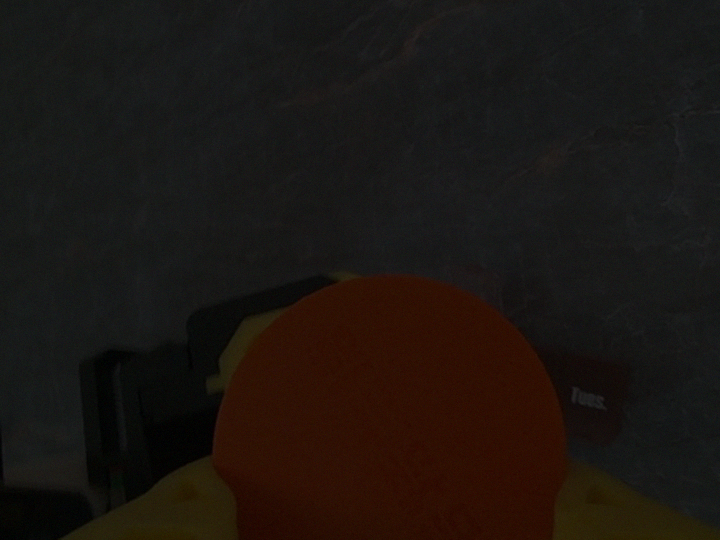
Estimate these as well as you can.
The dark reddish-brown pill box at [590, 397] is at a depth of 271 mm.
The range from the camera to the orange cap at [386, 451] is 86 mm.
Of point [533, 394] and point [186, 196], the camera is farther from point [186, 196].
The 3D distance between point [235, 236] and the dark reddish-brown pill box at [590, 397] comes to 252 mm.
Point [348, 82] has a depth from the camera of 381 mm.
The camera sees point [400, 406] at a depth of 87 mm.
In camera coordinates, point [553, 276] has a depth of 307 mm.
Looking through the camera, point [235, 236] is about 420 mm away.
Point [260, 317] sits 153 mm from the camera.
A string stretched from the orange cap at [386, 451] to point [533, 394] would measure 22 mm.
